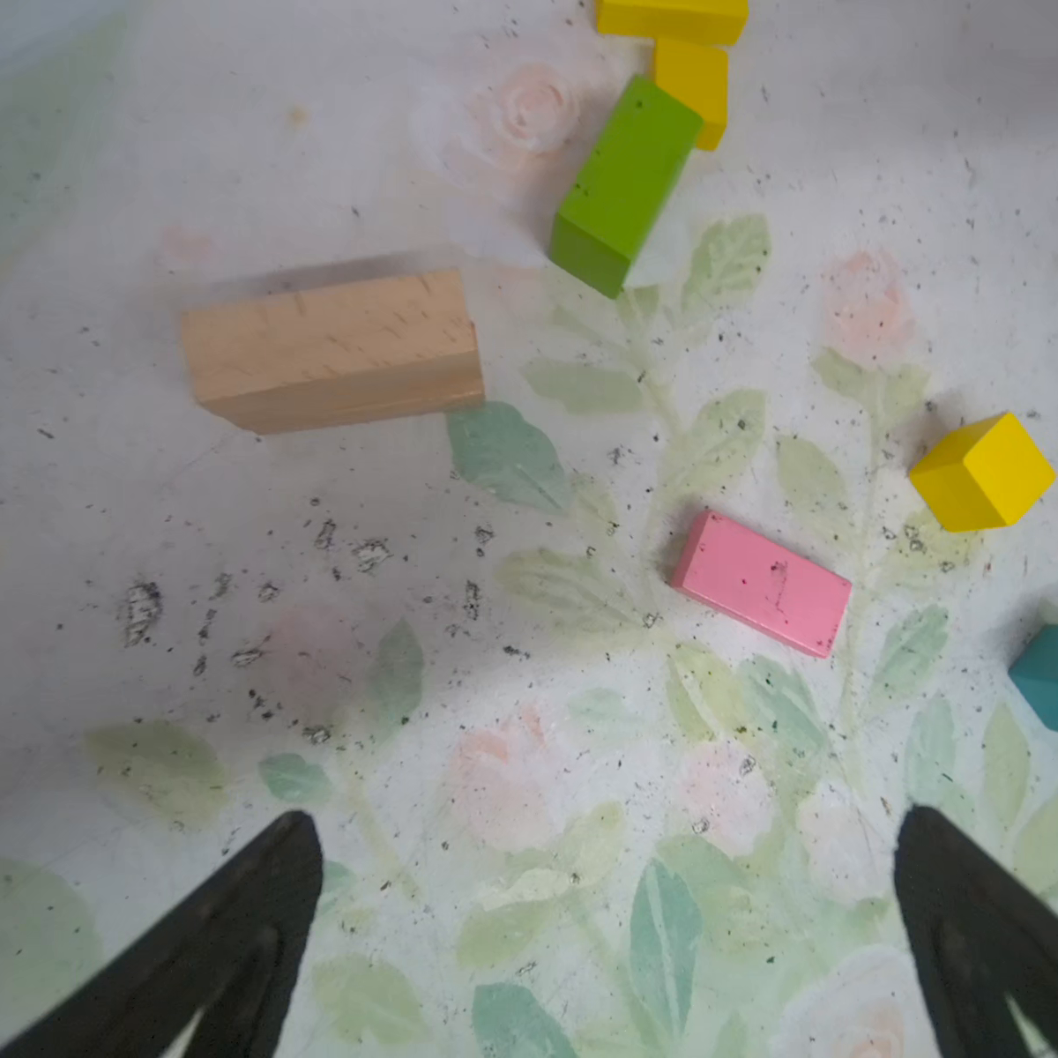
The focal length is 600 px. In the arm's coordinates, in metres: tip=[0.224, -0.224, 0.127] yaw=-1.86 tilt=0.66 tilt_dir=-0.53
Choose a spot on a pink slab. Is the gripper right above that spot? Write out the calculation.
Pink slab: at (741, 575)
Going straight down, the gripper lands at: (545, 726)
Offset right in the picture ≈ 0.067 m
Offset up in the picture ≈ 0.048 m
Picture right, in the arm's axes = (cos(yaw), sin(yaw)) = (cos(-1.86), sin(-1.86)) = (-0.285, -0.958)
Picture up, in the arm's axes = (-sin(yaw), cos(yaw)) = (0.958, -0.285)
Move = offset right × picture right + offset up × picture up = 0.067 × (-0.285, -0.958) + 0.048 × (0.958, -0.285) = (0.027, -0.078) m
New position = tip + move = (0.224, -0.224) + (0.027, -0.078) = (0.251, -0.302) m
Length of the move = √(0.027² + (-0.078)²) = 0.083 m
Lined up (within 0.02 m)? 0.083 ≥ 0.02, so no
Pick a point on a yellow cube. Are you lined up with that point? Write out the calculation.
Yellow cube: at (982, 479)
Going straight down, the gripper lands at: (545, 726)
Offset right in the picture ≈ 0.154 m
Offset up in the picture ≈ 0.080 m
Picture right, in the arm's axes = (cos(yaw), sin(yaw)) = (cos(-1.86), sin(-1.86)) = (-0.285, -0.958)
Picture up, in the arm's axes = (-sin(yaw), cos(yaw)) = (0.958, -0.285)
Move = offset right × picture right + offset up × picture up = 0.154 × (-0.285, -0.958) + 0.080 × (0.958, -0.285) = (0.033, -0.170) m
New position = tip + move = (0.224, -0.224) + (0.033, -0.170) = (0.257, -0.394) m
Length of the move = √(0.033² + (-0.170)²) = 0.173 m
Lined up (within 0.02 m)? 0.173 ≥ 0.02, so no
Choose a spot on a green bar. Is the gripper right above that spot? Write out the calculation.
Green bar: at (629, 174)
Going straight down, the gripper lands at: (545, 726)
Offset right in the picture ≈ 0.024 m
Offset up in the picture ≈ 0.175 m
Picture right, in the arm's axes = (cos(yaw), sin(yaw)) = (cos(-1.86), sin(-1.86)) = (-0.285, -0.958)
Picture up, in the arm's axes = (-sin(yaw), cos(yaw)) = (0.958, -0.285)
Move = offset right × picture right + offset up × picture up = 0.024 × (-0.285, -0.958) + 0.175 × (0.958, -0.285) = (0.161, -0.073) m
New position = tip + move = (0.224, -0.224) + (0.161, -0.073) = (0.385, -0.297) m
Length of the move = √(0.161² + (-0.073)²) = 0.177 m
Lined up (within 0.02 m)? 0.177 ≥ 0.02, so no
